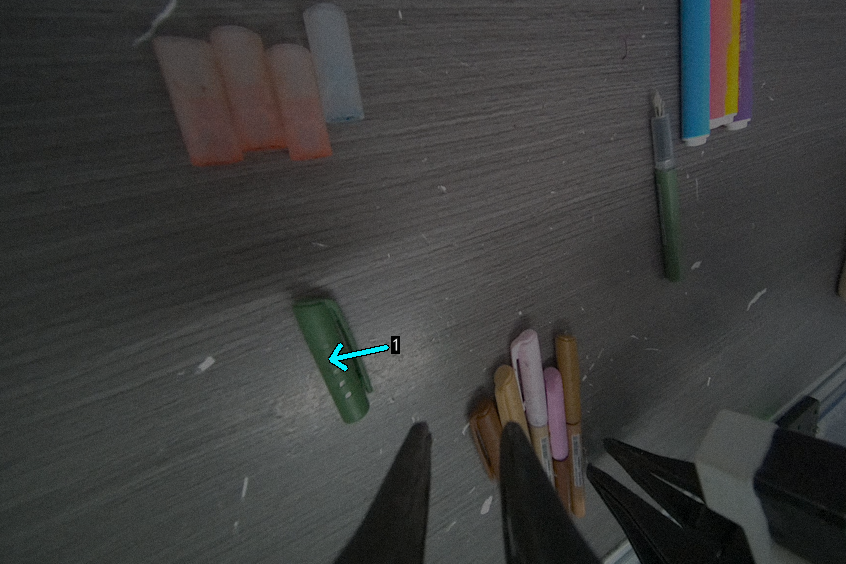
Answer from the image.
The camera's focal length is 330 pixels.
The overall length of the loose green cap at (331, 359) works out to 58 mm.
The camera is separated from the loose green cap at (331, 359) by 140 mm.
